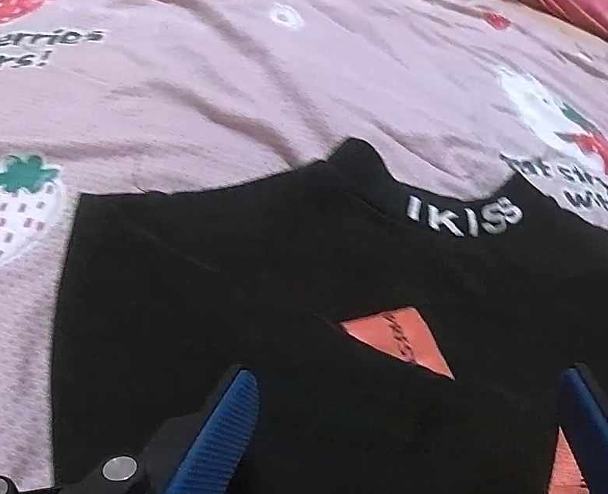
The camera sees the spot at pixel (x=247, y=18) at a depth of 362 millimetres.
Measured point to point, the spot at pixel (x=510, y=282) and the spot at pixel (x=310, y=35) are 262 millimetres apart.
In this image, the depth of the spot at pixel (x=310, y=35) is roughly 381 millimetres.
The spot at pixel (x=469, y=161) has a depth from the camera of 334 millimetres.
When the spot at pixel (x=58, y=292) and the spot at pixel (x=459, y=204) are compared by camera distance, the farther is the spot at pixel (x=459, y=204).
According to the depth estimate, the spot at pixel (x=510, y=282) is 256 millimetres from the camera.
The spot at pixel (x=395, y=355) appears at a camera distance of 207 millimetres.
